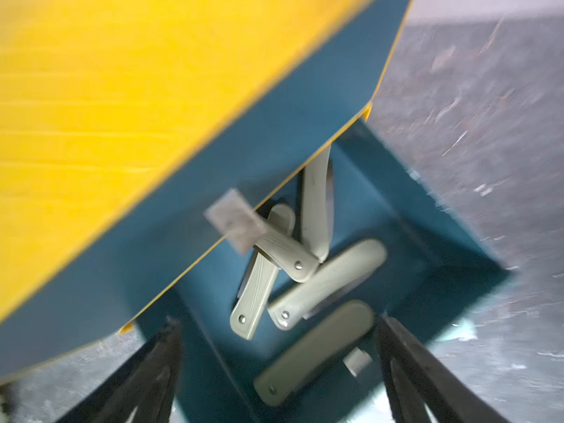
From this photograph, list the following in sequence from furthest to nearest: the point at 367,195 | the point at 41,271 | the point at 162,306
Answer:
the point at 367,195
the point at 162,306
the point at 41,271

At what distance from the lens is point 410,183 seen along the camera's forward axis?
0.143 meters

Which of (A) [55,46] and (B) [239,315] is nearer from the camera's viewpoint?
(A) [55,46]

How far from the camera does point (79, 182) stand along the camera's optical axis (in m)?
0.062

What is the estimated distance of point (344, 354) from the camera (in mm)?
172

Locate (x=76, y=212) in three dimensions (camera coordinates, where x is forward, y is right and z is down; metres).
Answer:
(0.061, -0.053, 0.000)

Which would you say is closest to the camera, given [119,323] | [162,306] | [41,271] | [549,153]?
[41,271]

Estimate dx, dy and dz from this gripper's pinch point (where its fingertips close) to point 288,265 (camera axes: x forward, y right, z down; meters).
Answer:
(0.075, 0.005, -0.011)

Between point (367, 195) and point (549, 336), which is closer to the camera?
point (367, 195)

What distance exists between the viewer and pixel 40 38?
6.9 cm

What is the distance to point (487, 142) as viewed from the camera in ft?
0.866

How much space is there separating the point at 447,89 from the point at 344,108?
257 millimetres

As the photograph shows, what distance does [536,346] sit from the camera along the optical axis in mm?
228

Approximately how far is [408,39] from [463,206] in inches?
8.20

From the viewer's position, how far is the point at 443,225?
5.70 inches

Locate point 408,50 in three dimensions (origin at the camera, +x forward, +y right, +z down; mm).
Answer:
(295, 160, -192)

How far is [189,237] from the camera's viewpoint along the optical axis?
100 mm

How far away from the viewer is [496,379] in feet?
0.750

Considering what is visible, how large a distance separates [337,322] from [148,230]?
0.489ft

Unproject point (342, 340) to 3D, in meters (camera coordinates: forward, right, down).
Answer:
(0.174, 0.043, 0.087)

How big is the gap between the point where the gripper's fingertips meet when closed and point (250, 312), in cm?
9.2

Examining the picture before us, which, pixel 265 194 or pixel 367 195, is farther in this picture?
pixel 367 195

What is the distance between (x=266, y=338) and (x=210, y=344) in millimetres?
45

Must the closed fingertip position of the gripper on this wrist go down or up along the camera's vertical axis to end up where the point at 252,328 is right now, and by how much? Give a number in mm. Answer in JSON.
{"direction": "down", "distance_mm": 36}

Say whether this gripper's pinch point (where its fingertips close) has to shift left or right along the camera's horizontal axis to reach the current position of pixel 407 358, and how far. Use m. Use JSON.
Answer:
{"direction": "right", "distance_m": 0.040}

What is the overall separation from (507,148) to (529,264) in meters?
0.116

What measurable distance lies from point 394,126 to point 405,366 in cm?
26.4
